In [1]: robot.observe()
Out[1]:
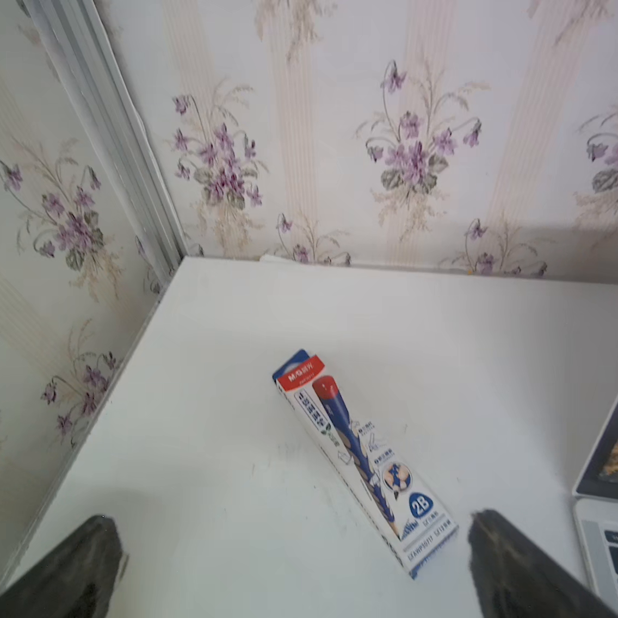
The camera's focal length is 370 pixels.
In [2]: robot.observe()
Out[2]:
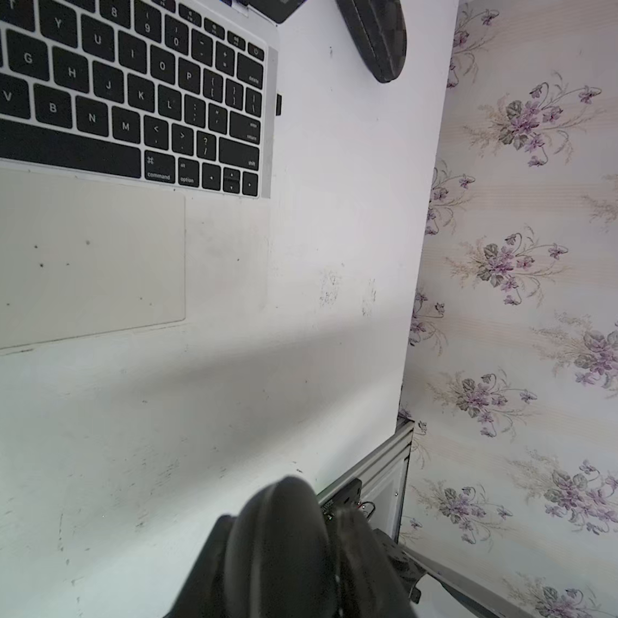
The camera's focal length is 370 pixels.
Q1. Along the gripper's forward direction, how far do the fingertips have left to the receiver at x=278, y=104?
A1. 291 millimeters.

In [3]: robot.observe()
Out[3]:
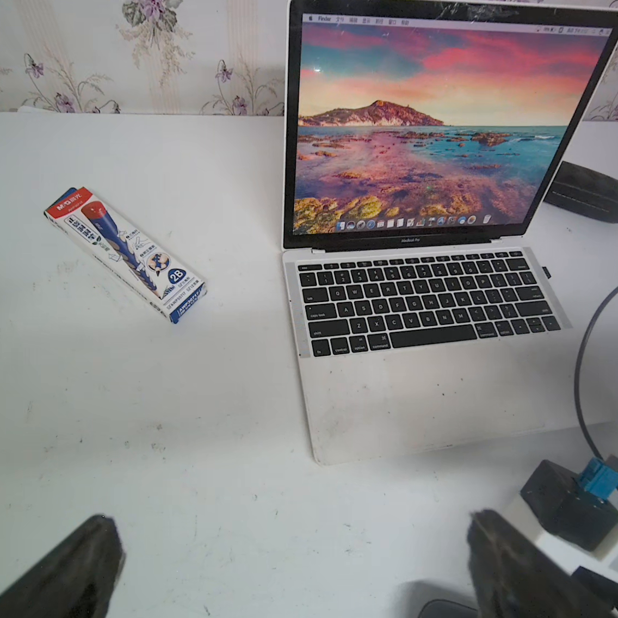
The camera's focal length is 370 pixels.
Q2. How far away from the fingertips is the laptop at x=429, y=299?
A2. 341 millimeters.

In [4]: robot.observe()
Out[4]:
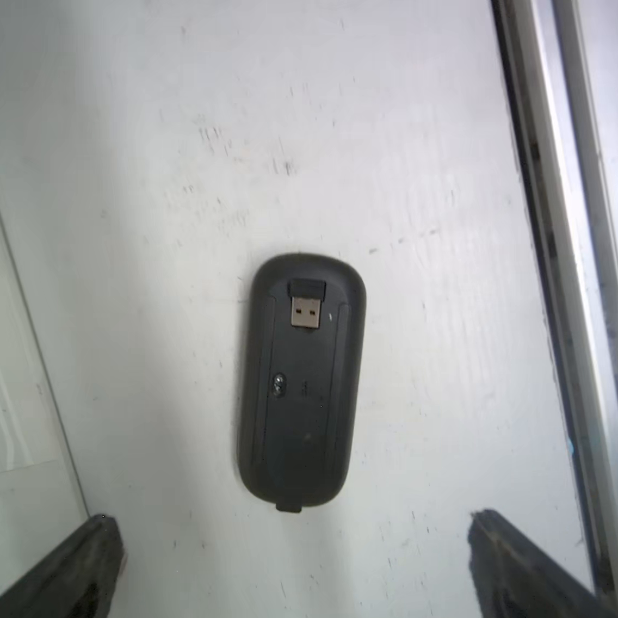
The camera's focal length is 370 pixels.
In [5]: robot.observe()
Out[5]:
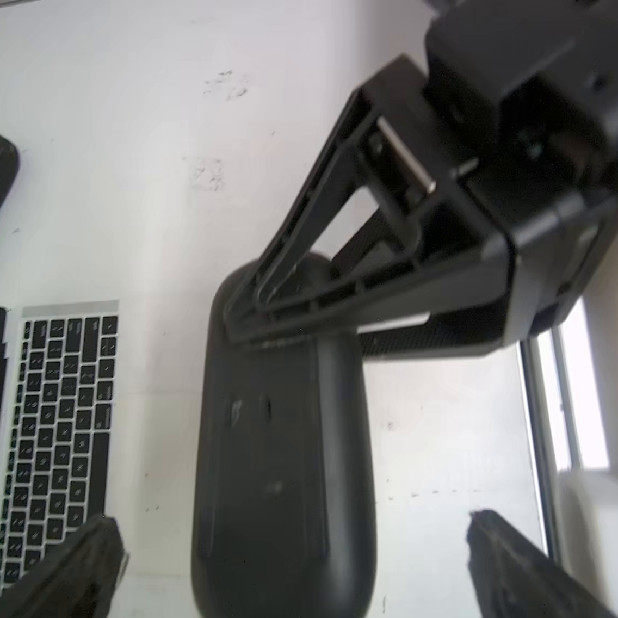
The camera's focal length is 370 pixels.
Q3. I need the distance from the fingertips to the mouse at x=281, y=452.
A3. 19 millimeters.

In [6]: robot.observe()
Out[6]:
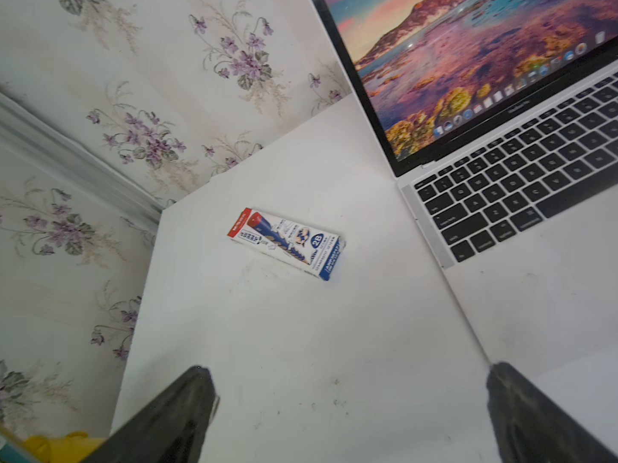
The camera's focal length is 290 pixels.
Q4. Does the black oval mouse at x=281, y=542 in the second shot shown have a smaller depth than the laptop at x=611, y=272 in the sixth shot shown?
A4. Yep.

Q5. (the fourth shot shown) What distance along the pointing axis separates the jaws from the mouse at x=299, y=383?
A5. 72 millimeters.

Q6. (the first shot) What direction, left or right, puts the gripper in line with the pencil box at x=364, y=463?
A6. Right.

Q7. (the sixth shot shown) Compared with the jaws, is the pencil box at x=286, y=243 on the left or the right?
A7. Left.

